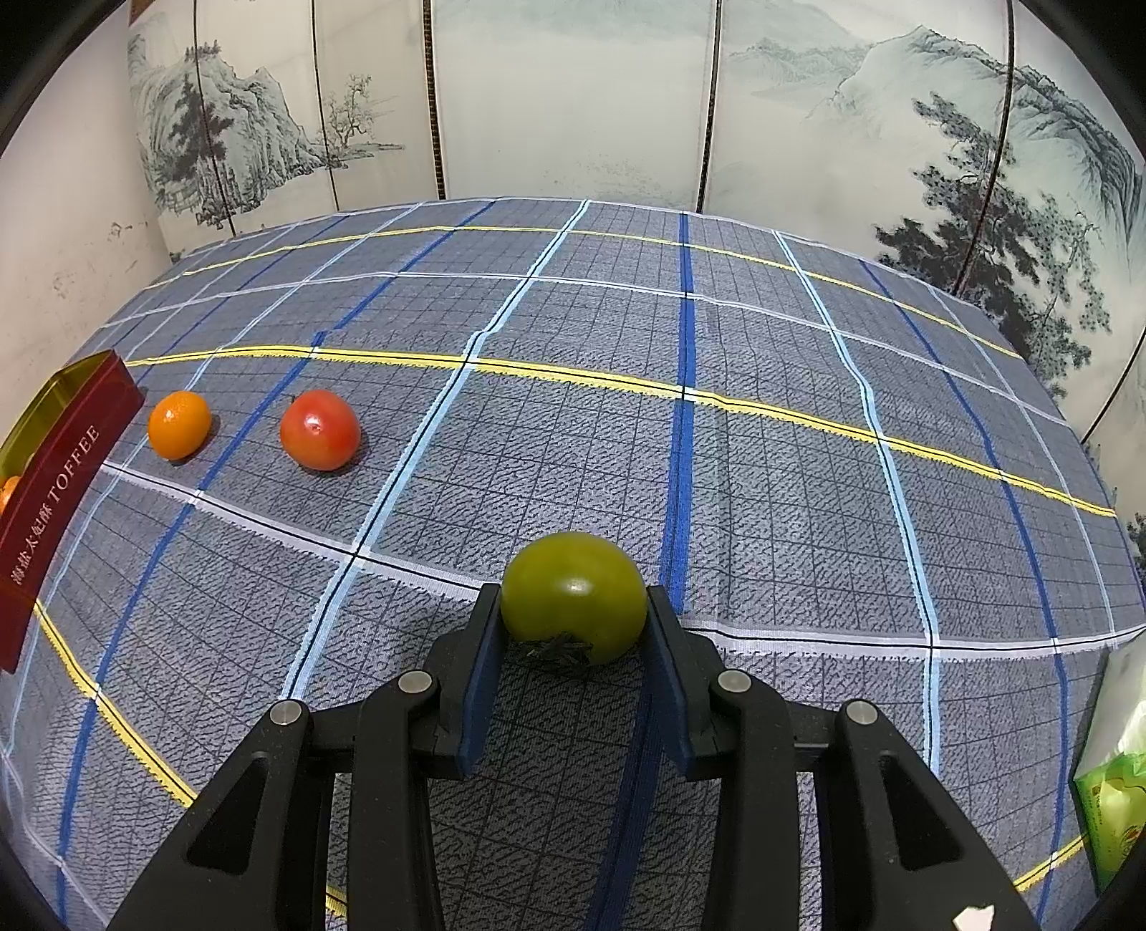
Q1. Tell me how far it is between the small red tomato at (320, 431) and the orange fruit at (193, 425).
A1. As the crow flies, the small red tomato at (320, 431) to the orange fruit at (193, 425) is 0.097m.

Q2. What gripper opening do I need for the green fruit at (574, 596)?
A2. A grasp on the green fruit at (574, 596) requires a jaw opening of about 0.035m.

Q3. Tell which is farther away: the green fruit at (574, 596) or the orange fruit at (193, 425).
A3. Comparing the green fruit at (574, 596) with the orange fruit at (193, 425), the object at greater depth is the orange fruit.

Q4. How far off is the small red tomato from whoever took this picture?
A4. Relative to the camera, the small red tomato sits at a depth of 0.146m.

